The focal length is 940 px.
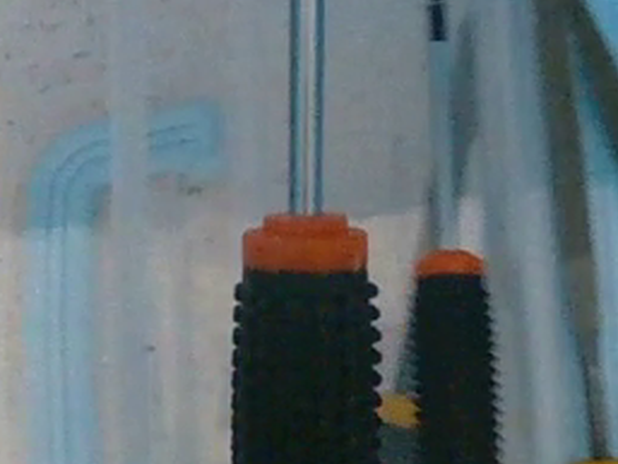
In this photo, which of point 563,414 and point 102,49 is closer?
point 563,414

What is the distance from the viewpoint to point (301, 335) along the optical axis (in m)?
0.081

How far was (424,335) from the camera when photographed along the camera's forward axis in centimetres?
14.3

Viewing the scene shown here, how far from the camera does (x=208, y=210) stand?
0.265 meters

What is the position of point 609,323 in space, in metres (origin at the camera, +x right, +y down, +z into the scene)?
(0.059, 0.018, 0.186)

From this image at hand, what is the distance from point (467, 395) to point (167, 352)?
0.136m

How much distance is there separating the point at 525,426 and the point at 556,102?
0.214 ft

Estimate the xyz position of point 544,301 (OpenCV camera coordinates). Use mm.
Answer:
(46, 14, 182)

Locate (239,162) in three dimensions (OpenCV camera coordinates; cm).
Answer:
(-2.0, -2.0, 26.7)

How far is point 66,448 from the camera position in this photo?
0.834ft

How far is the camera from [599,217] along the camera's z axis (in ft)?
0.622

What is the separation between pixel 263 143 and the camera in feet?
0.878

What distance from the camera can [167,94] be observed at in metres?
0.270

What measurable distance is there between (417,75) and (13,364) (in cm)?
14.0

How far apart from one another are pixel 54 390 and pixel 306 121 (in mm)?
190

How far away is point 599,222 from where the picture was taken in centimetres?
18.9

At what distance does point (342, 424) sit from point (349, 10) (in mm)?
209

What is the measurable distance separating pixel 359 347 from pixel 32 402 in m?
0.196

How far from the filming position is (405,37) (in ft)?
0.894

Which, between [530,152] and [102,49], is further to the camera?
[102,49]
